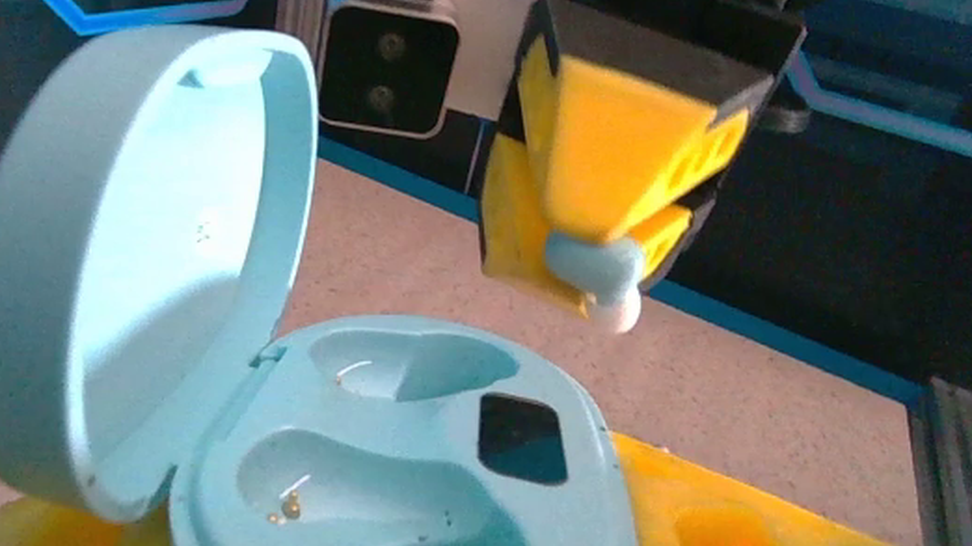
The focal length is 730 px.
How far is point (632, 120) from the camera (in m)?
0.150
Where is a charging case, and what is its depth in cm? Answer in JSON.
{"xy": [386, 485], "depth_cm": 6.2}
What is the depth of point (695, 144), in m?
0.153
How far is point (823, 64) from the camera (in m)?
0.614
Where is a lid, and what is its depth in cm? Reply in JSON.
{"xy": [146, 205], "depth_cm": 6.7}
